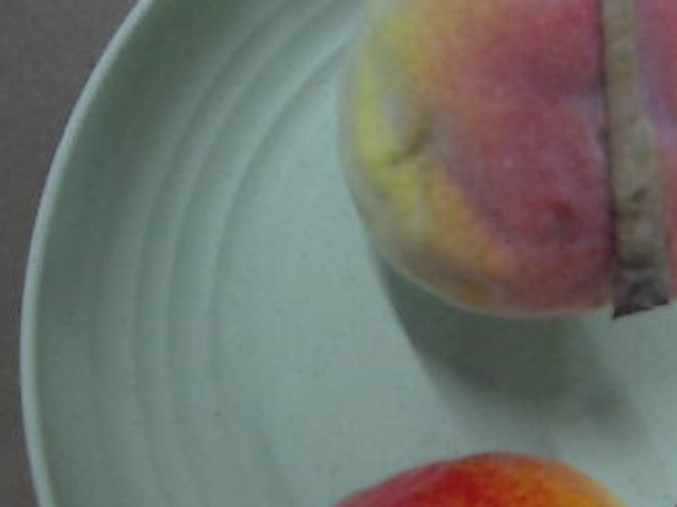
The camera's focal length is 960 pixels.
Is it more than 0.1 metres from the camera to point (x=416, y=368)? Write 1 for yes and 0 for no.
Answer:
1
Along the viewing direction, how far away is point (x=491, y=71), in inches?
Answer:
5.6 inches from the camera.
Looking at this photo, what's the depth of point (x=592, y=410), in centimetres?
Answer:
Close to 21.3 centimetres.
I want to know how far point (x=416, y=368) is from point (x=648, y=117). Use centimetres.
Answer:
About 8.9 centimetres.
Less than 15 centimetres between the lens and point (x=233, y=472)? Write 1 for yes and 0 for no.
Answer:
0
